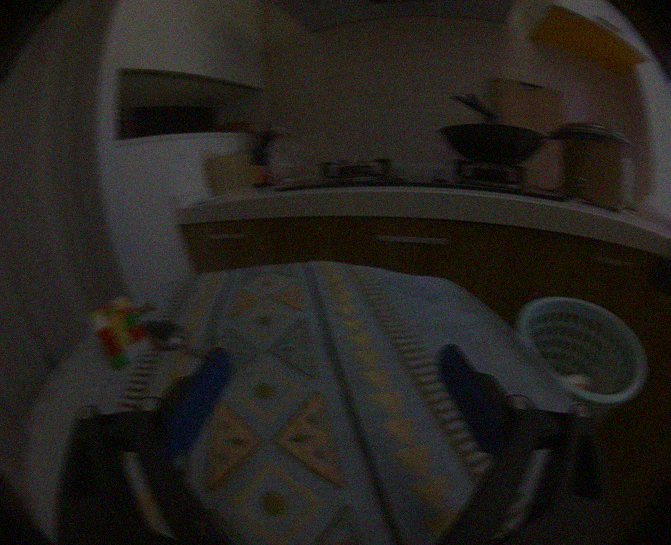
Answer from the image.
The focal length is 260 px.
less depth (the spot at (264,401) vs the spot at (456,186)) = the spot at (264,401)
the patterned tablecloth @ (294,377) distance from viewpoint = 211 mm
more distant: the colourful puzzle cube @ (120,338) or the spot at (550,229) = the spot at (550,229)
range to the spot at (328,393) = 194 mm
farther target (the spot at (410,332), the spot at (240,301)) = the spot at (240,301)
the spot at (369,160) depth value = 974 mm
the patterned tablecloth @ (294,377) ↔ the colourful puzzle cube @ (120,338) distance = 197 mm
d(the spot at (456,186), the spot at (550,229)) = 218 mm
